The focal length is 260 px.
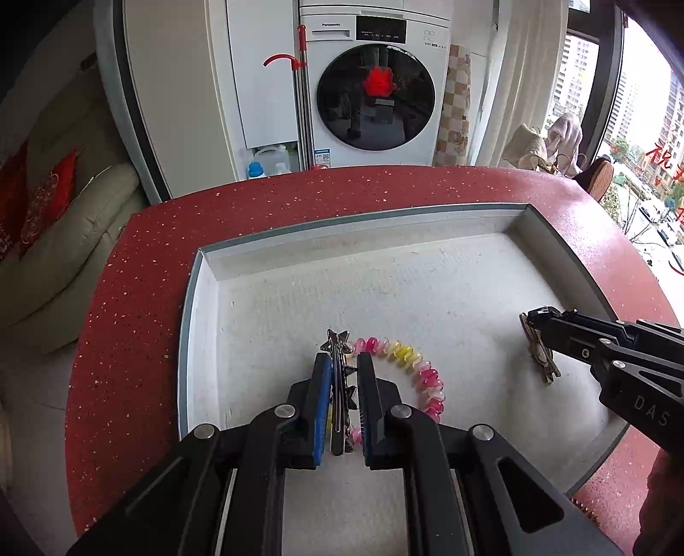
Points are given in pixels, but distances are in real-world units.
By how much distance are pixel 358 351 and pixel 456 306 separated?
7.6cm

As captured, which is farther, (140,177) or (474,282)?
(140,177)

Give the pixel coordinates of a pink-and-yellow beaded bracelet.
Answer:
[406, 364]

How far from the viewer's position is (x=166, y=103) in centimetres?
47.8

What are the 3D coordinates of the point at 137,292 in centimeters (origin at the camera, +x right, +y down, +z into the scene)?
(-18.9, 0.0, 18.6)

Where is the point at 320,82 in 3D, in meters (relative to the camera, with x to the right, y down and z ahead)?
(-0.092, -0.787, 0.756)

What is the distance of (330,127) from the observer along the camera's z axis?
0.92 meters

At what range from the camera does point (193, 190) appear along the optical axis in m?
0.75

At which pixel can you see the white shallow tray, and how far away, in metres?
[205,299], 0.157 metres

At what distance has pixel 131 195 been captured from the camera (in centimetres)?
62.6

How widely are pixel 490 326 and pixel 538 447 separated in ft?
0.29

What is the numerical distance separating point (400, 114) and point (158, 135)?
92.4cm

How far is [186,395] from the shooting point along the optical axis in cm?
10.6

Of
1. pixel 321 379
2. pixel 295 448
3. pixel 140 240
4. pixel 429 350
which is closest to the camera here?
pixel 295 448

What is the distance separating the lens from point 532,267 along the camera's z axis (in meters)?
0.19

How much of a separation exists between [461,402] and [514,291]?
0.340 ft

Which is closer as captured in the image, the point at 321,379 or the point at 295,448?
the point at 295,448

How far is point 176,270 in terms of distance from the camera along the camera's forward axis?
0.20 metres

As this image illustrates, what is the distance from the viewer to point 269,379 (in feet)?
0.47
